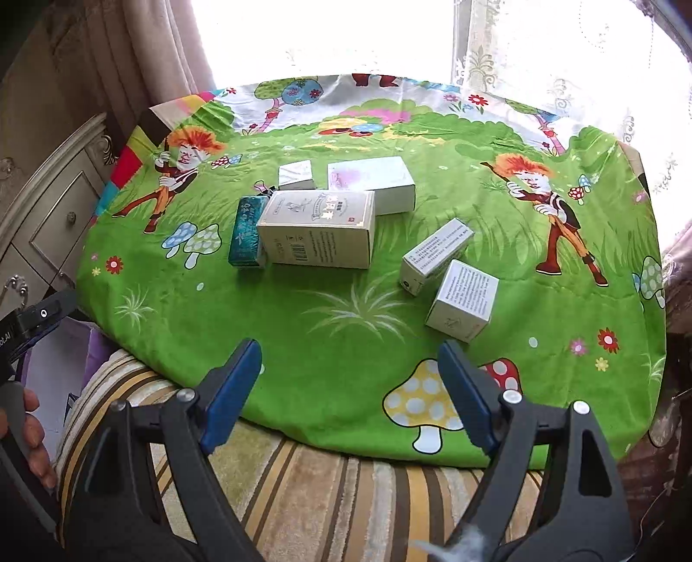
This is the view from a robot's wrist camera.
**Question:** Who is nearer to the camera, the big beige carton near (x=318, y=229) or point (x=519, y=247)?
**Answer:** big beige carton near (x=318, y=229)

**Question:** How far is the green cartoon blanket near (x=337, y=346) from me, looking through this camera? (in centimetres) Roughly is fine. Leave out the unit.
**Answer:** 20

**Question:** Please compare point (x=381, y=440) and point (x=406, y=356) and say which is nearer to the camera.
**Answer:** point (x=381, y=440)

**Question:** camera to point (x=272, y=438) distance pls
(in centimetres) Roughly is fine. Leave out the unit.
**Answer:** 15

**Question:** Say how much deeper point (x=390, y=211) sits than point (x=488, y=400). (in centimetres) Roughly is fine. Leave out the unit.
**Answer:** 21

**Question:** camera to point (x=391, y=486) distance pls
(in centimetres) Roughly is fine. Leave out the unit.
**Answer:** 11

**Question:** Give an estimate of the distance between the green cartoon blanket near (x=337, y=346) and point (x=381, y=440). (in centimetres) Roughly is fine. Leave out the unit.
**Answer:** 8

